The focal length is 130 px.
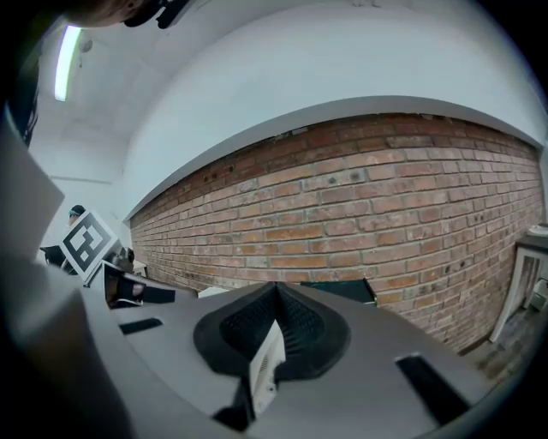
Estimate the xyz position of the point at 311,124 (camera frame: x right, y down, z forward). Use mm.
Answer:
(155, -402, 468)

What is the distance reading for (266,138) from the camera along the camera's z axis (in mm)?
545

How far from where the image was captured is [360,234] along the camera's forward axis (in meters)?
0.413

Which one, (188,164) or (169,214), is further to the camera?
(169,214)

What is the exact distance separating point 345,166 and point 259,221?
412mm

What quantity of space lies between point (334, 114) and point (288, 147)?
22.1 centimetres

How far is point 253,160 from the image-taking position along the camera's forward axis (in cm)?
57.4

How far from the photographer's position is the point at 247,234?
583 mm

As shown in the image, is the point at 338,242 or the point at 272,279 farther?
the point at 272,279

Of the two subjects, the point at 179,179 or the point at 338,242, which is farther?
the point at 179,179

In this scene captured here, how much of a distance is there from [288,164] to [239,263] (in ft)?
1.667

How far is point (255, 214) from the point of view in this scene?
56.7 centimetres

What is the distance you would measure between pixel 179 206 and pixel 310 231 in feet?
2.950

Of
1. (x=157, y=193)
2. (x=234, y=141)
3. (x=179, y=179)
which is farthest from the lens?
(x=157, y=193)

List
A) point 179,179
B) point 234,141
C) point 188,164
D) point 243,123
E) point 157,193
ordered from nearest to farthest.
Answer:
point 243,123 < point 234,141 < point 188,164 < point 179,179 < point 157,193

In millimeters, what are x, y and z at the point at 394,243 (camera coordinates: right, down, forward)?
(429, 87, 364)

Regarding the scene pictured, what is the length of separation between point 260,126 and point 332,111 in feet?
0.862

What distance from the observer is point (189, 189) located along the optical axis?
0.763 meters

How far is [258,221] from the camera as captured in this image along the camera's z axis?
0.563m

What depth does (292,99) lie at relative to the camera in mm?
354

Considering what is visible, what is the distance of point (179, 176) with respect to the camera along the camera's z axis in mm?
672

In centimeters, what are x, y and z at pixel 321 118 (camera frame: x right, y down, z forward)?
(17.2, -36.9, 39.0)

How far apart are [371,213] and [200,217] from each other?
0.842 m
